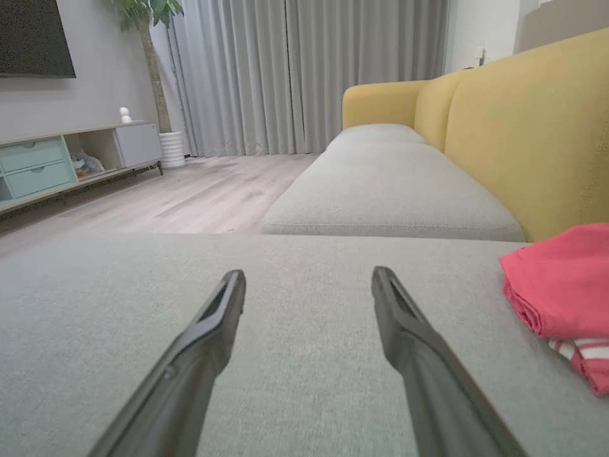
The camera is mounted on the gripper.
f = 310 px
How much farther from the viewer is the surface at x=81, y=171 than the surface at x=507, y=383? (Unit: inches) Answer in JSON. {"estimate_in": 86.2}
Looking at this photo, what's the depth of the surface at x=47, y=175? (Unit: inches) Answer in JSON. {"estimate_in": 77.2}
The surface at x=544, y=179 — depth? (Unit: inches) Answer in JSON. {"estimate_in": 23.2}
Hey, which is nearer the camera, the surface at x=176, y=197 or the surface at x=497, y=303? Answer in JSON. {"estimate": "surface at x=497, y=303"}
